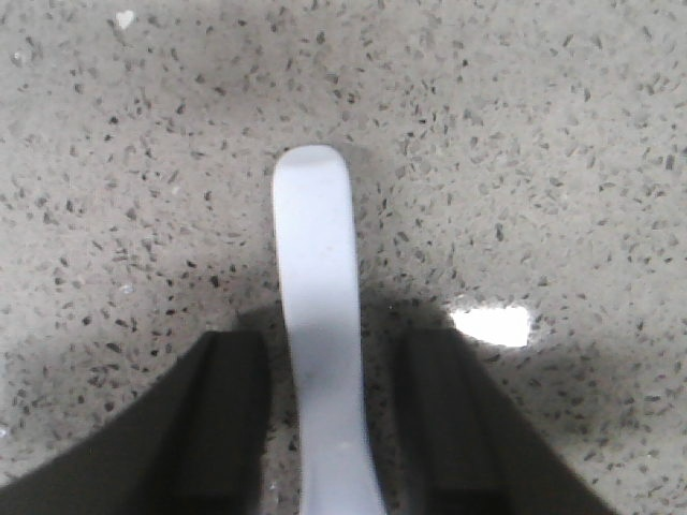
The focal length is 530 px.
measured distance the spot at [611, 90] to the spoon at [319, 343] ... 8.8 centimetres
range to the spoon at [319, 343] ... 11.6 centimetres
camera range to the spot at [596, 77] ... 12.3 centimetres
foreground pick, the spot at [611, 90] vs the spot at [199, 348] ... the spot at [199, 348]
the spot at [417, 23] camera range ... 12.2 centimetres
point-to-point distance the spot at [458, 97]–the spot at [596, 77] ... 3.2 centimetres
depth to the spot at [458, 97] ... 12.3 centimetres
est. distance the spot at [666, 25] to the spot at [199, 348] ... 12.5 centimetres
